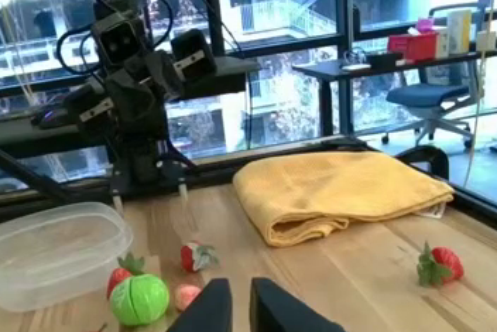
Listing them right to left as the camera sees them, which should I name first, the small strawberry @ (441,269) or the green ball?
1) the small strawberry
2) the green ball
1)

To centre the green ball in the next shot, should the wrist yaw left or right?
1) left
2) right
1)

